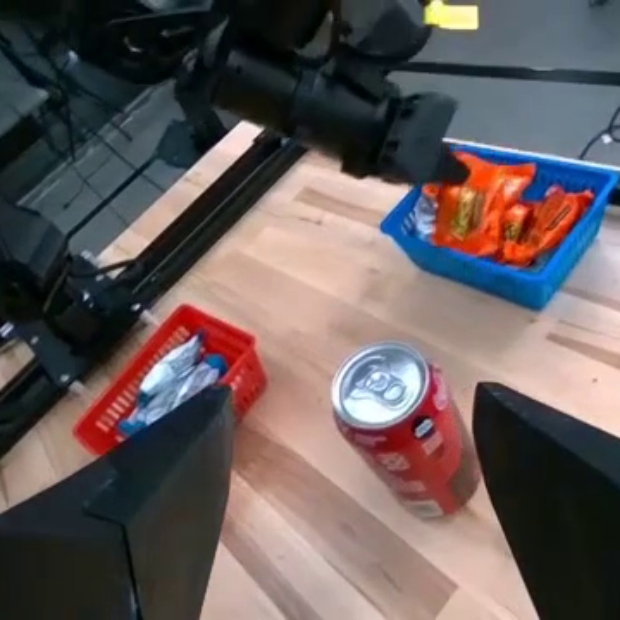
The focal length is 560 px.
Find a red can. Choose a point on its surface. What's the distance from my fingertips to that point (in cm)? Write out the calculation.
Where the fingertips would meet: at (364, 405), depth ≈ 10.9 cm
Red can: at (398, 421), depth ≈ 28.4 cm
Ahead = object depth − fingertip depth = 28.4 − 10.9 = 17.5 cm
Right of the fingertips ≈ 3.5 cm
Down from the fingertips ≈ 3.8 cm
Total distance = √(ahead² + right² + down²) = √(17.5² + 3.5² + 3.8²) = 18.2 cm
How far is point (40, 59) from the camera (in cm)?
325.1
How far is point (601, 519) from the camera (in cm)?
6.7
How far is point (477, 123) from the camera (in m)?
2.049
